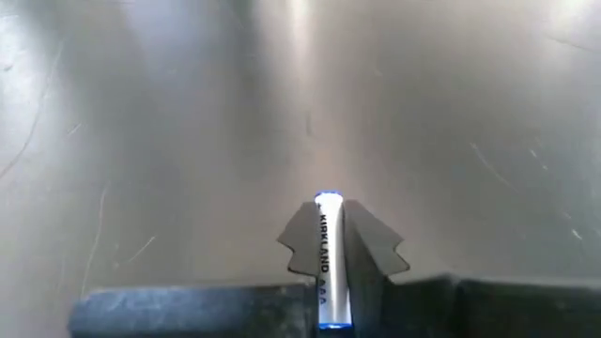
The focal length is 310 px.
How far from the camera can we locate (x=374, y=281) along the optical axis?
0.071 meters

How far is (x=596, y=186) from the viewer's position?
0.119 metres

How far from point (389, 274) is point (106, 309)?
0.051m

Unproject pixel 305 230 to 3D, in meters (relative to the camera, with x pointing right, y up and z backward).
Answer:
(0.002, -0.018, -0.087)

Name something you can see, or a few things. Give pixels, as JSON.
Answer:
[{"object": "silvery-white battery", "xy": [328, 263]}]

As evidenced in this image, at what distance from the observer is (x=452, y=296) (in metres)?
0.044

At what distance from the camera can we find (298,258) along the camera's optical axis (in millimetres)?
72

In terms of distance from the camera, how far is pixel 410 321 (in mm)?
54

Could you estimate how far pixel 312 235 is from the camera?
0.275 ft

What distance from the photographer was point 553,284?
0.038m

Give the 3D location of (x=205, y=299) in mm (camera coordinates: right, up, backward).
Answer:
(-12, -17, -39)

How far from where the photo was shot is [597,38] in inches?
6.00
